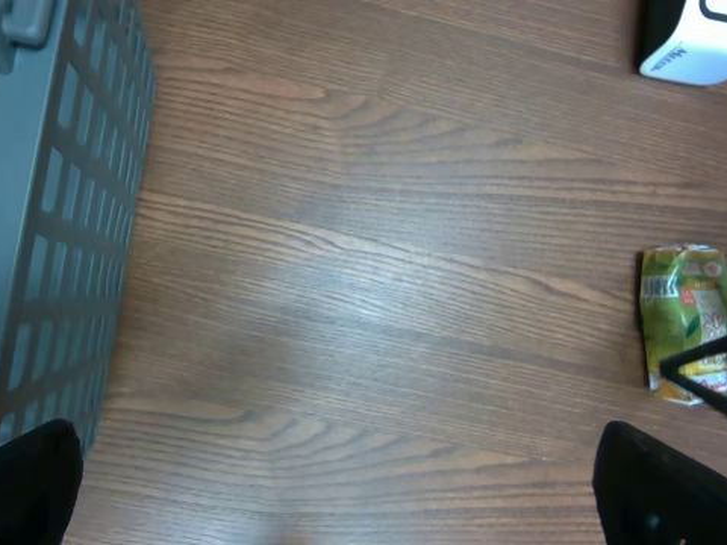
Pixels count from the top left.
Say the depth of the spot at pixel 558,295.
Estimated at 45.8 centimeters.
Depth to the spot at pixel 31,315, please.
Its depth is about 18.9 centimeters.
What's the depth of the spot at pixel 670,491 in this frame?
About 7.4 centimeters from the camera.
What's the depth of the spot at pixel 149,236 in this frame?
39.9 centimeters, roughly.
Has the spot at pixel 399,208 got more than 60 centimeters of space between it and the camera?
No.
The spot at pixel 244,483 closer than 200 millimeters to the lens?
No.
